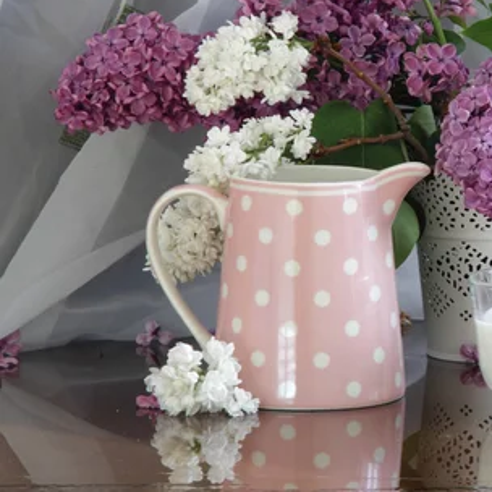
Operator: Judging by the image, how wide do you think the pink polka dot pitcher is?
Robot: 0.16 m
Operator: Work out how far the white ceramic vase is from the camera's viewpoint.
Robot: Depth: 1.44 m.
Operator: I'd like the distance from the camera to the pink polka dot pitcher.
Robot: Maybe 1.30 m.
